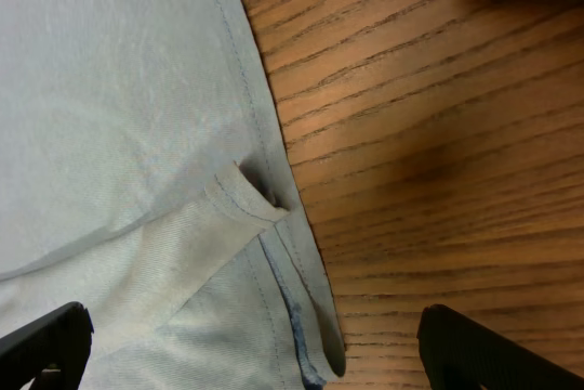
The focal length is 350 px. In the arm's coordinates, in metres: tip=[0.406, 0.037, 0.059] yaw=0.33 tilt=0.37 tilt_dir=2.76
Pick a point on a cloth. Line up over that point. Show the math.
Cloth: at (90, 102)
Where the gripper would land: (296, 244)
Error right in the image ≈ -0.108 m
Error up in the image ≈ 0.064 m
Image right, in the arm's axes = (cos(yaw), sin(yaw)) = (cos(0.33), sin(0.33)) = (0.946, 0.324)
Image up, in the arm's axes = (-sin(yaw), cos(yaw)) = (-0.324, 0.946)
Move = error right × image right + error up × image up = -0.108 × (0.946, 0.324) + 0.064 × (-0.324, 0.946) = (-0.123, 0.026) m
New position = tip + move = (0.406, 0.037) + (-0.123, 0.026) = (0.283, 0.063) m
Length of the move = √((-0.123)² + 0.026²) = 0.126 m
Lined up before moving (within 0.02 m)? 0.126 ≥ 0.02, so no
